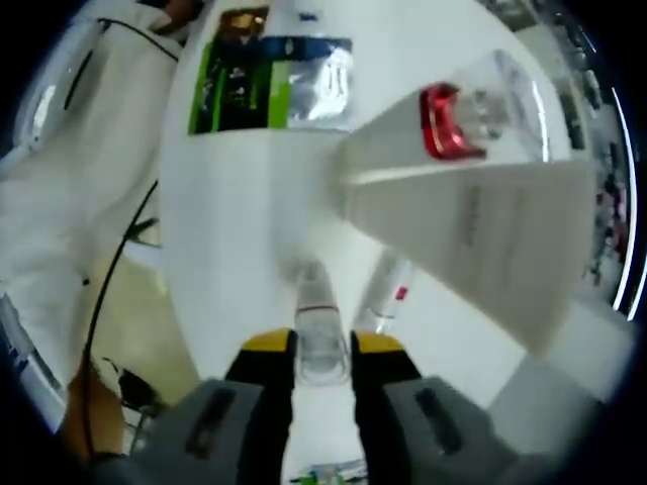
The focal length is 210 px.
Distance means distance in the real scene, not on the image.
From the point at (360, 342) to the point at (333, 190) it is 13.7 cm.
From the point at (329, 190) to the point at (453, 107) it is 14.1 cm.
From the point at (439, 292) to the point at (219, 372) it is 31.3 cm.
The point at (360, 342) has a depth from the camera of 9.7 cm.
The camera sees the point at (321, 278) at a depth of 17.2 cm.
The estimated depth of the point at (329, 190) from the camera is 19.3 cm.
